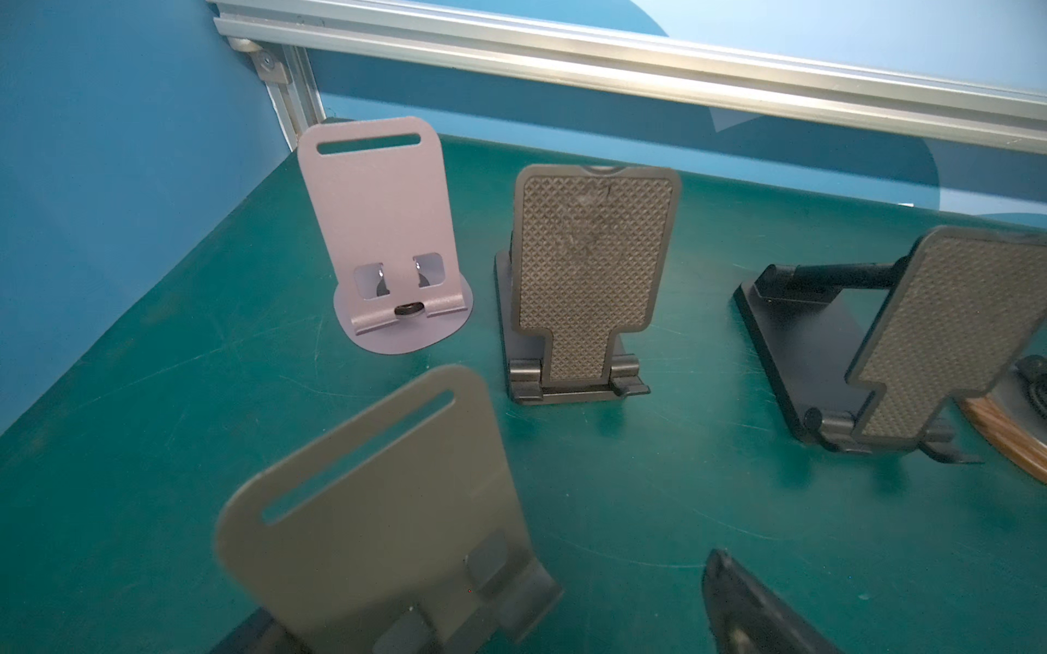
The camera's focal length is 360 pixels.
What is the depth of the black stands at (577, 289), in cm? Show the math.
Actual size ≈ 10.5 cm
Endpoints: (560, 403), (597, 166)
Apparent size = √((597 - 560)² + (403 - 166)²) = 240 px
Distance from the camera = focal length × actual size / apparent size = 360 × 10.5 / 240 = 15.8 cm
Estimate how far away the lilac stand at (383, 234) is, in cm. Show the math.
Actual size ≈ 5.7 cm
Endpoints: (326, 246), (451, 220)
Apparent size = √((451 - 326)² + (246 - 220)²) = 128 px
Distance from the camera = focal length × actual size / apparent size = 360 × 5.7 / 128 = 16.0 cm
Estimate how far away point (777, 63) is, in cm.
26.9
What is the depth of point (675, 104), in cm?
32.1
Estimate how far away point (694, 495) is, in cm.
17.6
